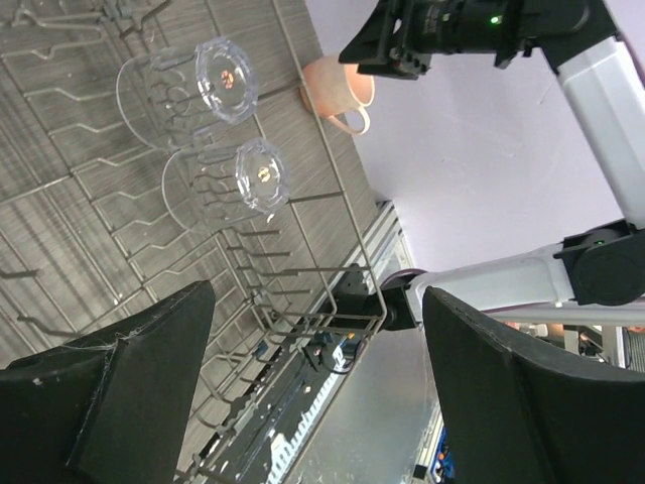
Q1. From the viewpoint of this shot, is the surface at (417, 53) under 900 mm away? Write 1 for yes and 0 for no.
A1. 1

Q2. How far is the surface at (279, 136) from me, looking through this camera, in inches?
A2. 22.3 in

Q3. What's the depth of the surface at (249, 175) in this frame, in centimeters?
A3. 32.7 cm

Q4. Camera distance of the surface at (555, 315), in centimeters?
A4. 74.1 cm

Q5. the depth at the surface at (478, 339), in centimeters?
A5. 9.7 cm

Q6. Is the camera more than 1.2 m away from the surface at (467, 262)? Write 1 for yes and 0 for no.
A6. 0

